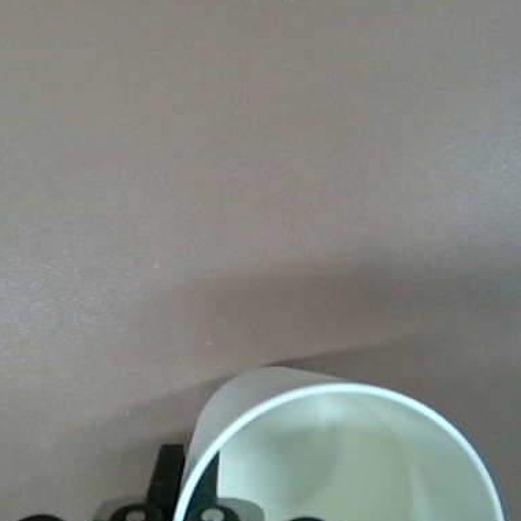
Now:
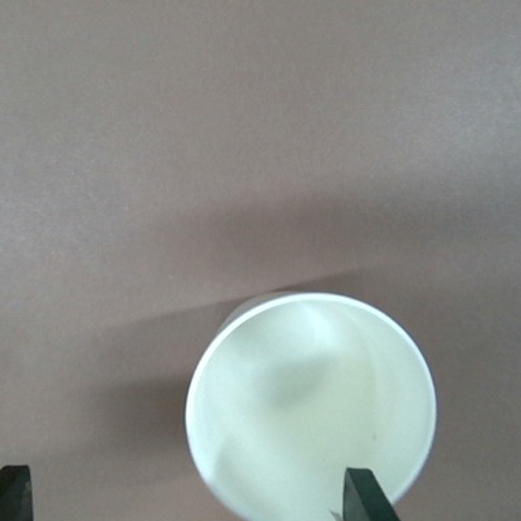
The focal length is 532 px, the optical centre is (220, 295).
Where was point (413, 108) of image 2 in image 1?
[473, 144]
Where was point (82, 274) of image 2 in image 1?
[108, 342]
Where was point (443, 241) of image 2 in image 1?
[520, 290]
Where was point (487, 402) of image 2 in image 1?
out of view
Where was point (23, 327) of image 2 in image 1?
[41, 406]
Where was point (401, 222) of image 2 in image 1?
[469, 270]
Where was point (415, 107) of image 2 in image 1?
[474, 143]
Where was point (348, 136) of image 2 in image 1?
[401, 177]
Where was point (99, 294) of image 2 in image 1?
[127, 365]
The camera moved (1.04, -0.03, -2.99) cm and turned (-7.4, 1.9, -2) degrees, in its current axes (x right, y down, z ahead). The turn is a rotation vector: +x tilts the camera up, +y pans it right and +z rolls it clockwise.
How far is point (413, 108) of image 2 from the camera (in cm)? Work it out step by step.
Match in image 1: (473, 144)
Lens distortion: small
Without the rotation = (473, 144) rotated by (7.4, -1.9, 2) degrees = (469, 79)
Disparity in x = 469 − 413 = 56 px
Pixels from centre = 469 − 220 = 249 px
Depth = (focal length × move right − pixels from centre × move ahead) ÷ disparity = (532 × 1.04 − 249 × (-2.99)) ÷ 56 = (553.28 − (-744.51)) ÷ 56 = 1297.79 ÷ 56 = 23.2 cm
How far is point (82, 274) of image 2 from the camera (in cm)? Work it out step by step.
Match in image 1: (108, 342)
Lens distortion: small
Without the rotation = (108, 342) rotated by (7.4, -1.9, 2) degrees = (89, 269)
Disparity in x = 89 − 82 = 7 px, too small to triangulate
Estimated depth ≈ 23.7 cm
